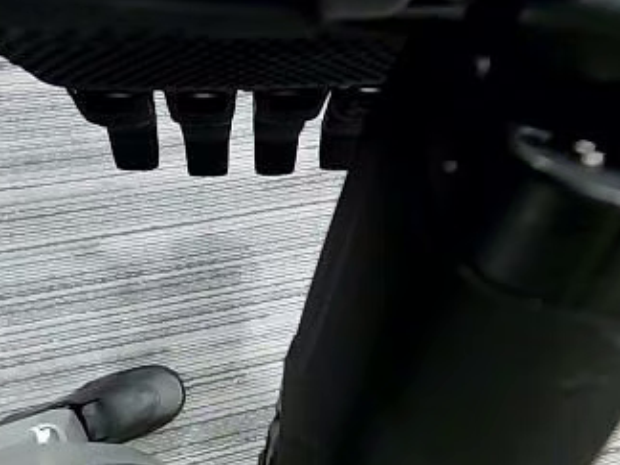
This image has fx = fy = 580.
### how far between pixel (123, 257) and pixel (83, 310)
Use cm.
7.0 cm.

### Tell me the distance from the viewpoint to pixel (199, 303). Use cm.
62.3 cm.

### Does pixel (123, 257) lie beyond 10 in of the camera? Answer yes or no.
Yes.

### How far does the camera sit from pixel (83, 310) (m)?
0.586 m.

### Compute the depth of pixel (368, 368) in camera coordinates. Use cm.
5.5 cm.

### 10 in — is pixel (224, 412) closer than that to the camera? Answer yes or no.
No.

